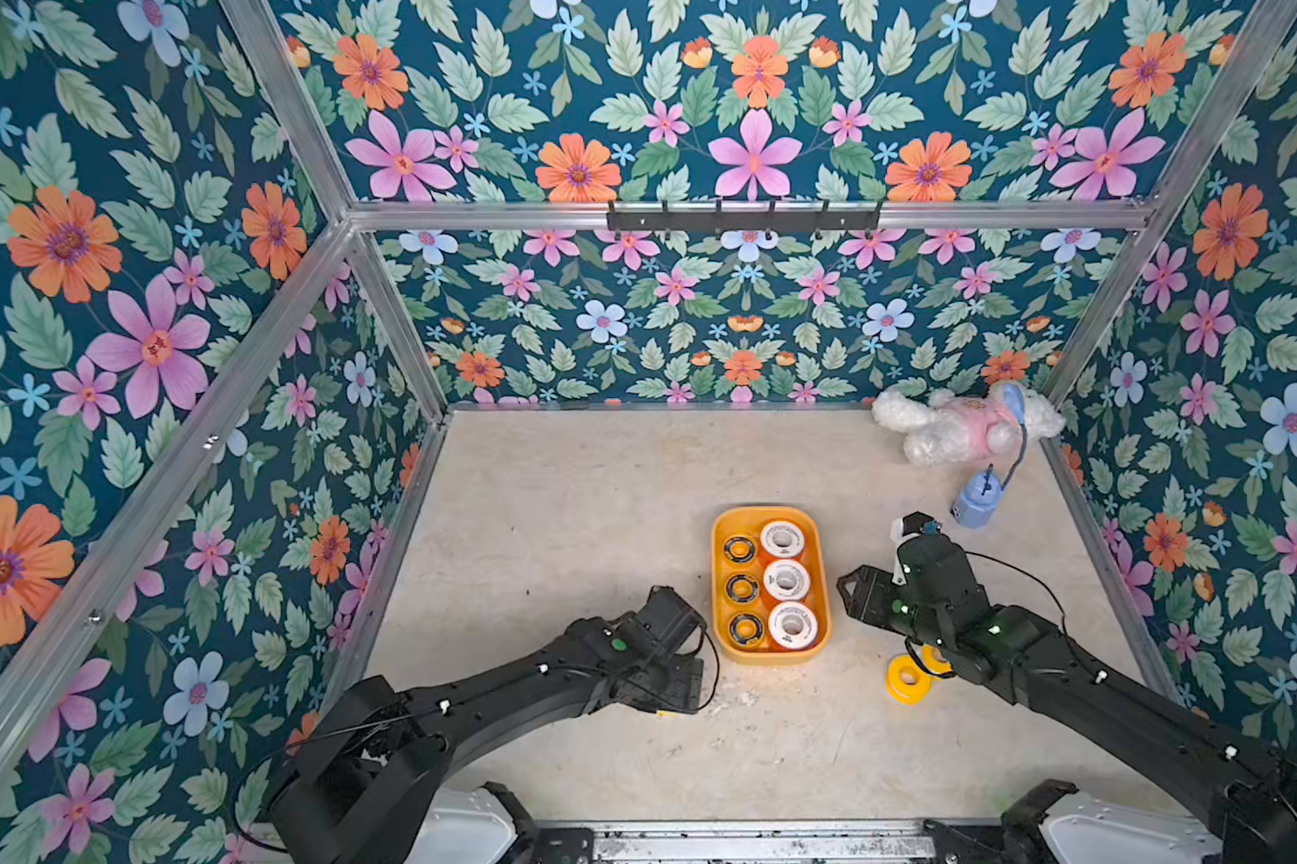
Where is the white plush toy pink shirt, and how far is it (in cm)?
(939, 428), 105.7 cm
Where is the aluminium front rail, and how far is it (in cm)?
(635, 863), 76.6 cm
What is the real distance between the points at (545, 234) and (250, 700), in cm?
74.8
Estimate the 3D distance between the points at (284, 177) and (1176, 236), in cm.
124.6
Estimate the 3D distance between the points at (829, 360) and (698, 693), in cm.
66.7
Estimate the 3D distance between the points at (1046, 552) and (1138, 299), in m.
0.424
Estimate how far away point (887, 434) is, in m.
1.160
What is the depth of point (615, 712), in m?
0.868
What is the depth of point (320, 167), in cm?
87.8
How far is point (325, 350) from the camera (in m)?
0.937
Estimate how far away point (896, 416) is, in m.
1.118
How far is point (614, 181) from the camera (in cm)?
92.4
